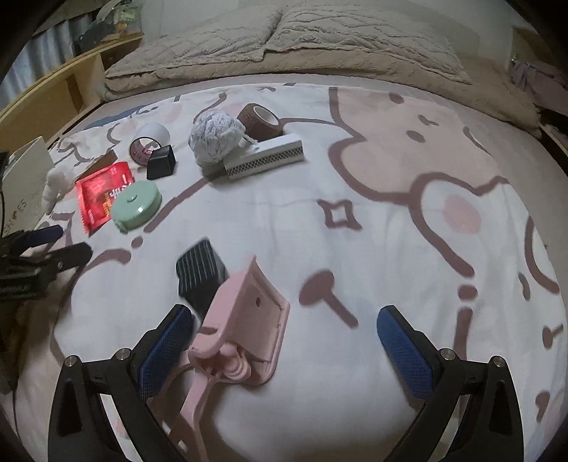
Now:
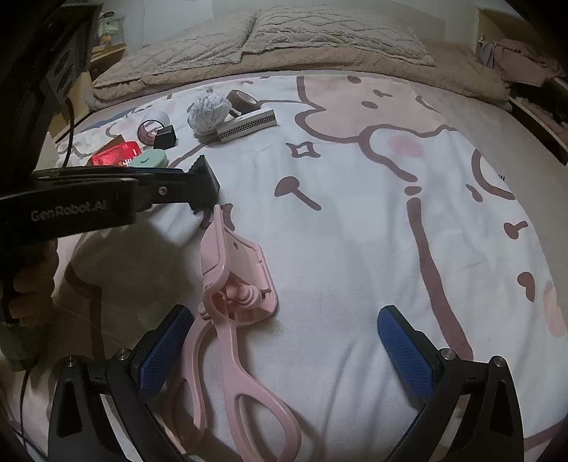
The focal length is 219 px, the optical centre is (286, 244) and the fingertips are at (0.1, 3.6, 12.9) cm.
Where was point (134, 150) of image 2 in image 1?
[124, 176]
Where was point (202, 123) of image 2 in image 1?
[204, 154]
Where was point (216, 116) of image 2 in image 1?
[222, 146]
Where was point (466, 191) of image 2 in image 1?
[518, 286]
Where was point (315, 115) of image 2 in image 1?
[353, 148]
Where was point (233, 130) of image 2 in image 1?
[245, 166]
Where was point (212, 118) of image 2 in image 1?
[217, 149]
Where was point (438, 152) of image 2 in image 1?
[496, 225]
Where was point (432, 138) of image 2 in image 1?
[488, 198]
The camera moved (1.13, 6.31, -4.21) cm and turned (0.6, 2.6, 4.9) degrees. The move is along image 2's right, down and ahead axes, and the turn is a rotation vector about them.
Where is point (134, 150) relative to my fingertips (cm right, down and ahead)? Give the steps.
Match in image 1: (124, 176)
Lens distortion: too large to triangulate
Depth by eye ≈ 20.3 cm
Right of the camera ≈ -18.6 cm
Down from the camera ≈ -11.6 cm
Offset = (right, down, depth) - fingertips = (-18.6, -11.6, 20.3) - (0.1, 3.6, 12.9) = (-18.7, -15.2, 7.4) cm
Is that point where the fingertips would close? no
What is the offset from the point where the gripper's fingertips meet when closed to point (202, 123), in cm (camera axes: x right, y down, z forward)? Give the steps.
Match in image 1: (204, 154)
Lens distortion: too large to triangulate
Depth by eye ≈ 18.9 cm
Right of the camera ≈ -8.6 cm
Down from the camera ≈ -12.5 cm
Offset = (right, down, depth) - fingertips = (-8.6, -12.5, 18.9) - (0.1, 3.6, 12.9) = (-8.7, -16.1, 6.0) cm
Is that point where the fingertips would close? no
